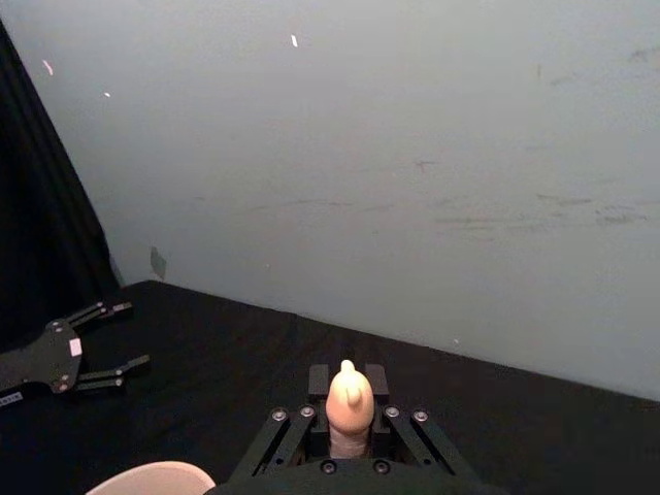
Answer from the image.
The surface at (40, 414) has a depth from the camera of 0.51 meters.
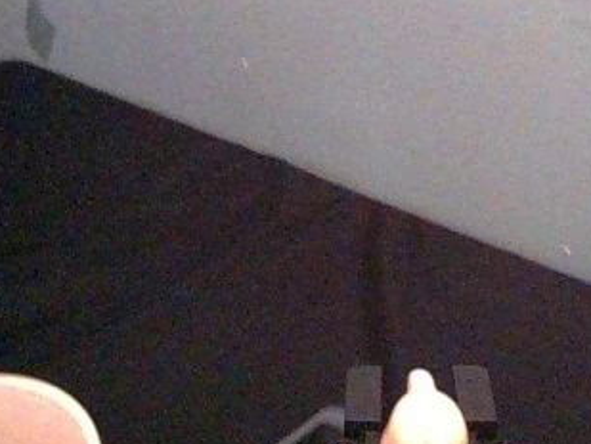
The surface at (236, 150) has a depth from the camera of 0.63 meters.
